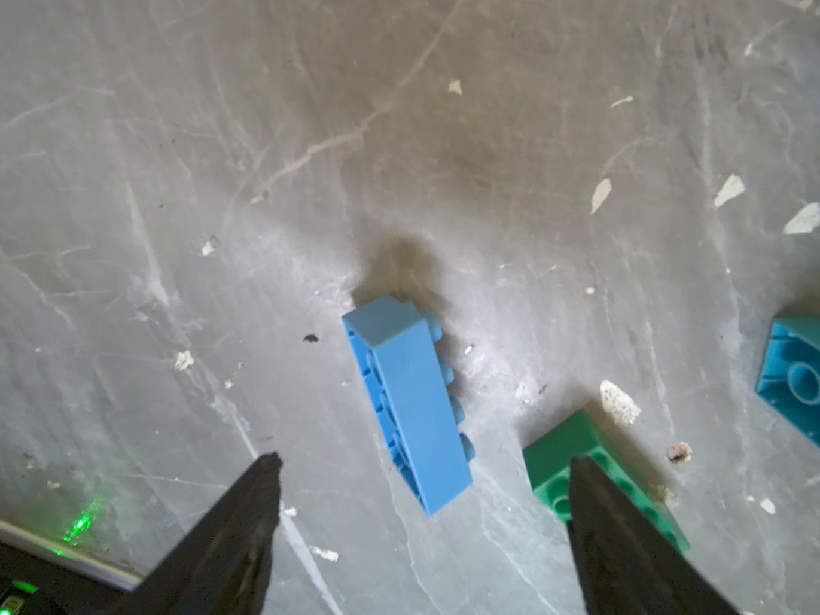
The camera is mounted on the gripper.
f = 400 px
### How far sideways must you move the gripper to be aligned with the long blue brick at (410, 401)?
left: 0.2 cm

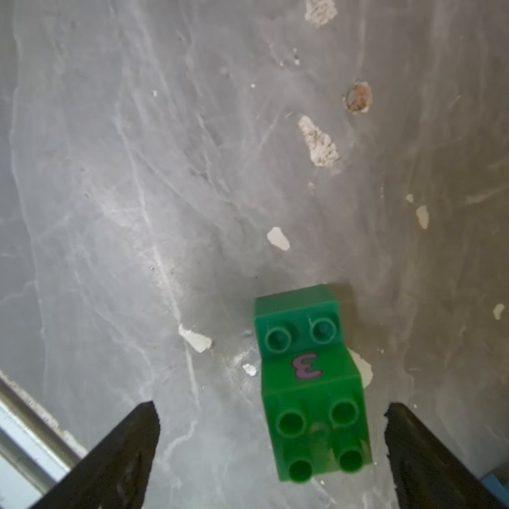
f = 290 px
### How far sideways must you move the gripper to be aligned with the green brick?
right: 1.4 cm

